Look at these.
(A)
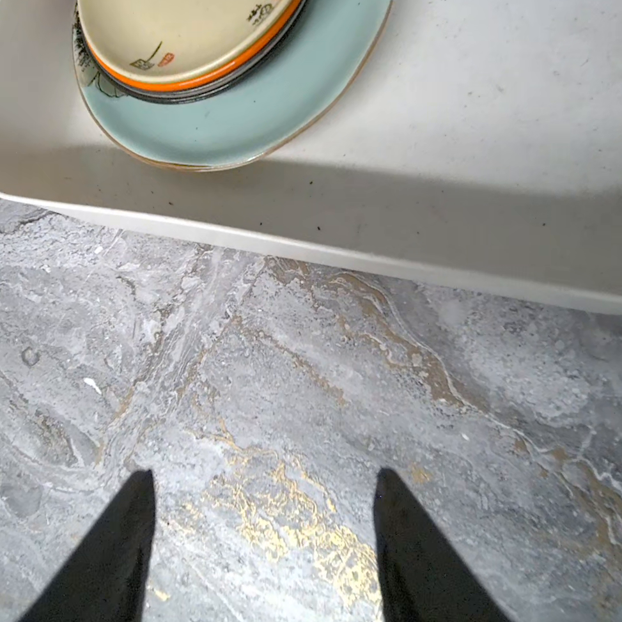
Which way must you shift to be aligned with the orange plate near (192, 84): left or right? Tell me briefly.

Pretty sure it's left.

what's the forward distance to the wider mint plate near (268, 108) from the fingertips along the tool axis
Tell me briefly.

About 18.1cm.

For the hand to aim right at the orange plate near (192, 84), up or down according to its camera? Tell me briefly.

Go up.

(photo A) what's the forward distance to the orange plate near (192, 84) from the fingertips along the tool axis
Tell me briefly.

Close to 17.3cm.

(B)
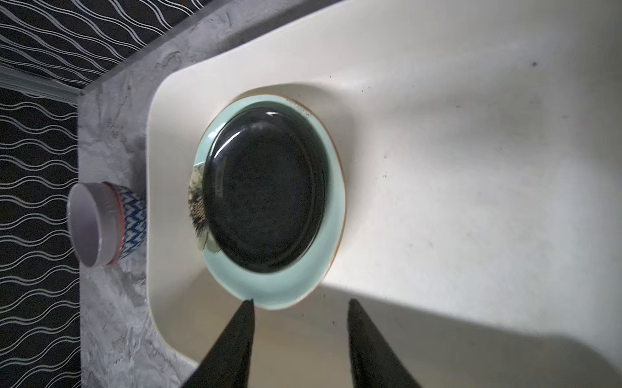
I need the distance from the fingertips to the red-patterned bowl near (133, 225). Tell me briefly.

Roughly 32.8cm.

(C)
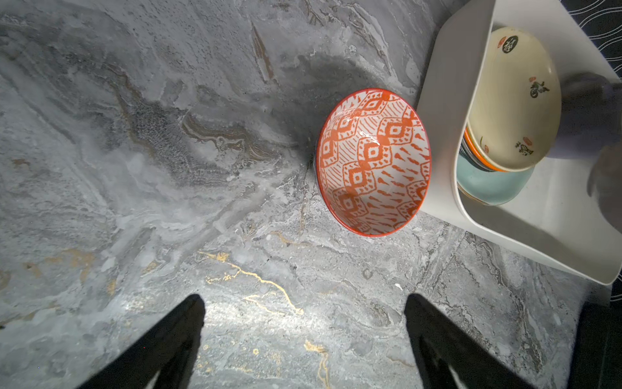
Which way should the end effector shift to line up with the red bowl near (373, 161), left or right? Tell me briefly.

Right, judging by the image.

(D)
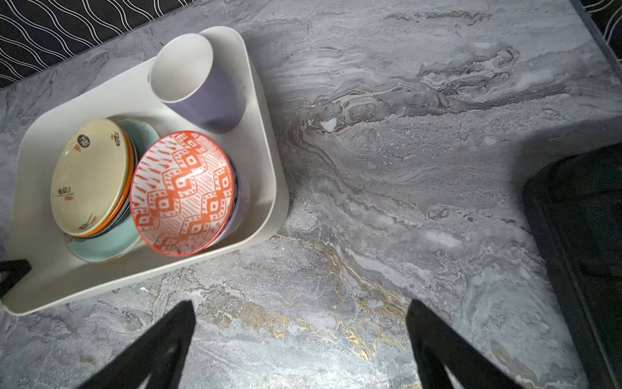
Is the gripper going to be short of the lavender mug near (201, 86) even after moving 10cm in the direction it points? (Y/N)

Y

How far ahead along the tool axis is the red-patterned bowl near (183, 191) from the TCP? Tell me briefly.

That'd be 16.3cm.

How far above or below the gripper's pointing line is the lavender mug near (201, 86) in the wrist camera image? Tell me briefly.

Around 7.3cm up, I think.

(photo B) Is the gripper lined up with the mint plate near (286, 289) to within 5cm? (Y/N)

N

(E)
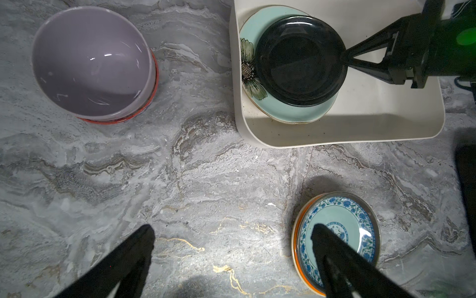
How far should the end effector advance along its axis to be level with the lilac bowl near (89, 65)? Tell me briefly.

Around 17.4cm forward.

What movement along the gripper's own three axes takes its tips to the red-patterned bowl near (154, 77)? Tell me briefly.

Shift 9.6cm to the left, 6.0cm up and 15.5cm forward.

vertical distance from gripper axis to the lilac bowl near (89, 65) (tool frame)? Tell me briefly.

I'd say 7.2cm up.

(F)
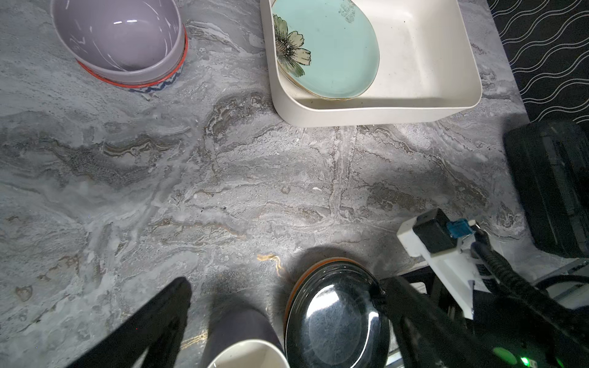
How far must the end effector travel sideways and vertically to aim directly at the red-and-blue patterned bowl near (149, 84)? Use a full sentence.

Move 15.5cm to the left and 6.6cm up to align with the red-and-blue patterned bowl near (149, 84).

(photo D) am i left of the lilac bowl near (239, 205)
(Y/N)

N

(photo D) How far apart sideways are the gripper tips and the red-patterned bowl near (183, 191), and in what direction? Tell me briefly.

My estimate is 13.1cm to the left.

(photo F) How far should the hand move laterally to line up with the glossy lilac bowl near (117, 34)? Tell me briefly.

Approximately 20.6cm to the left.

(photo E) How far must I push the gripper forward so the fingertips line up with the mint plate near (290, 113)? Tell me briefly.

21.1cm forward.

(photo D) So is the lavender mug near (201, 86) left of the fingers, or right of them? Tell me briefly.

From what I can see, left.

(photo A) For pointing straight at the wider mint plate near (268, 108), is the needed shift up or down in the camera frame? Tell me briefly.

Move up in the image.

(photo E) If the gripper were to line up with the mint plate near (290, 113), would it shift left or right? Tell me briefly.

For the mint plate near (290, 113), it's right.

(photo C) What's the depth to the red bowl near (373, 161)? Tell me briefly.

It's 22.2cm away.

